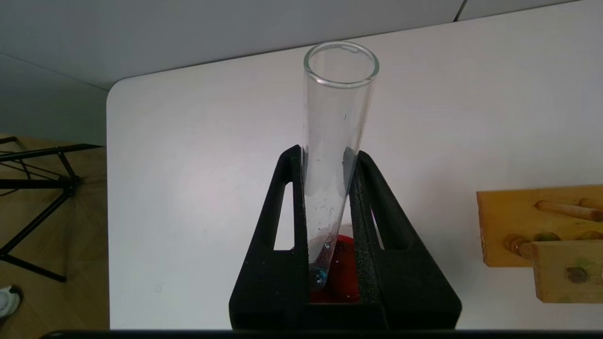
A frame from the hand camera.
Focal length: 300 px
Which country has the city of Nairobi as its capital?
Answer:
Nairobi is the capital of Kenya.
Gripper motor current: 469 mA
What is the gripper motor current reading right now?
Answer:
469 mA
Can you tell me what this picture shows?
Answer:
A black gripper holds a clear glass tube above a white table, with a wooden rack-like object off to the right.
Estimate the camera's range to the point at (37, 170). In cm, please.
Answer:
approx. 137.5 cm
